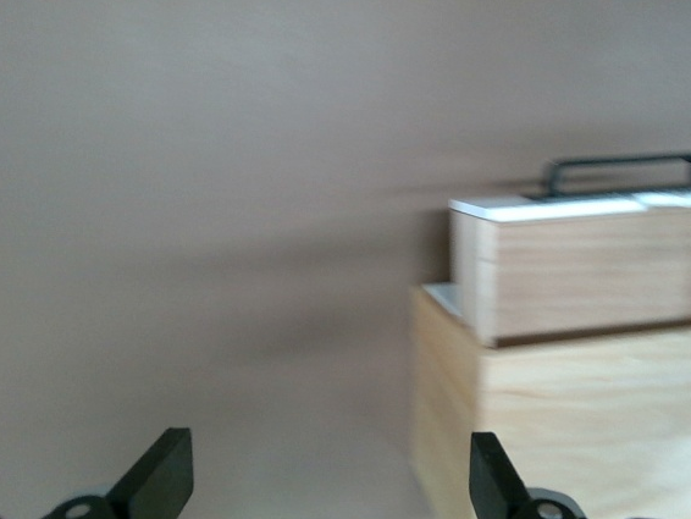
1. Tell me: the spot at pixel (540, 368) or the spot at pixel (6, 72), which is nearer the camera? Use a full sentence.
Checking the spot at pixel (540, 368) against the spot at pixel (6, 72), the one with less depth is the spot at pixel (540, 368).
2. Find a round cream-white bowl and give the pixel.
I can't see the round cream-white bowl here.
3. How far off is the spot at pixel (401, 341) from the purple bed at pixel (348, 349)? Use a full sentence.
I can't answer that: there isn't a purple bed in the photo.
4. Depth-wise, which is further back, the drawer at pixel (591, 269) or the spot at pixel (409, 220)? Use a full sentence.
Depth comparison of the drawer at pixel (591, 269) and the spot at pixel (409, 220): the farther is the spot at pixel (409, 220).
